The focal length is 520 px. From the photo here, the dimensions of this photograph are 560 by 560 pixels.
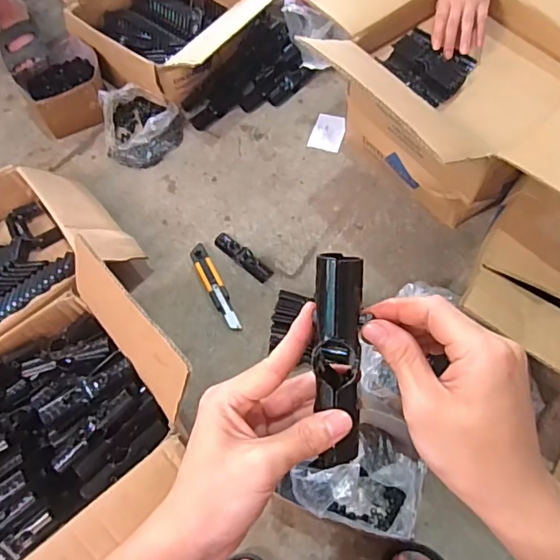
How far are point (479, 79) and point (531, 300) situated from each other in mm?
380

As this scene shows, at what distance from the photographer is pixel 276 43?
1131mm

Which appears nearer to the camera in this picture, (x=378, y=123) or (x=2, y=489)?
(x=2, y=489)

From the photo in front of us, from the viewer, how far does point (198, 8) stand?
118.2cm

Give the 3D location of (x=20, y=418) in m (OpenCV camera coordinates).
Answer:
(-0.376, 0.200, 0.750)

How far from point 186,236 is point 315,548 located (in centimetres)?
58.1

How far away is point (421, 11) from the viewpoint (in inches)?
34.82

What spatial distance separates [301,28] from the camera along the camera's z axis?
1.068m

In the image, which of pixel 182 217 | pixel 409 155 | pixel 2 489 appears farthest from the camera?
pixel 182 217

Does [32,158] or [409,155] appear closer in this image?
[409,155]

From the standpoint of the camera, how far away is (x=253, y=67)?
1.135 metres

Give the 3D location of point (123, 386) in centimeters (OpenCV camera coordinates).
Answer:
(-21.8, 14.7, 71.9)

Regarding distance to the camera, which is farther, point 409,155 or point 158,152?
point 158,152

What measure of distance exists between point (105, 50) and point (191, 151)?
29.8cm

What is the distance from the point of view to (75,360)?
0.742 metres

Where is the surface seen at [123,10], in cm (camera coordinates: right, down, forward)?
(-36.8, -63.6, 121.3)

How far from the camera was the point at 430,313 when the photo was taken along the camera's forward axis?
30.6 centimetres

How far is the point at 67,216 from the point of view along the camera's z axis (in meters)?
0.904

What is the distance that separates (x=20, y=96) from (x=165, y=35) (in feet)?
1.200

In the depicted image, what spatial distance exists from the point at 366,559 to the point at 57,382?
0.508 meters

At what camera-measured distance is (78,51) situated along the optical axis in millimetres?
1168

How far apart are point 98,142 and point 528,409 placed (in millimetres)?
1046

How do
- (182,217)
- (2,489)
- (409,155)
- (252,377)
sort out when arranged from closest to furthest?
1. (252,377)
2. (2,489)
3. (409,155)
4. (182,217)
